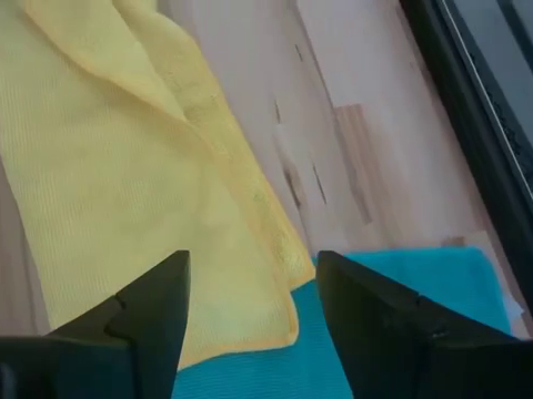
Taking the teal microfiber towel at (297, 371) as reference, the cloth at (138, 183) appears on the left side in the photo.
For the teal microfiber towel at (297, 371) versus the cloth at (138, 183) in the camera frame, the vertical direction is down.
